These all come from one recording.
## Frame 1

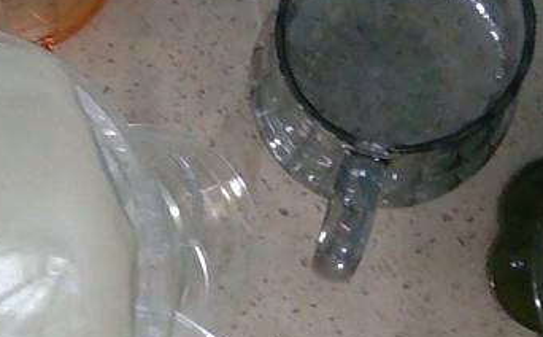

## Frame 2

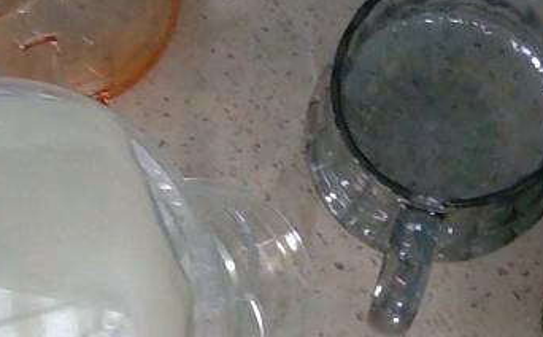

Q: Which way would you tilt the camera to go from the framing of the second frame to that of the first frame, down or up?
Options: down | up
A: down
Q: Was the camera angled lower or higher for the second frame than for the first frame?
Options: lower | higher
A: higher
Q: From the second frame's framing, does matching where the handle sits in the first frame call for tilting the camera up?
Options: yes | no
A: no
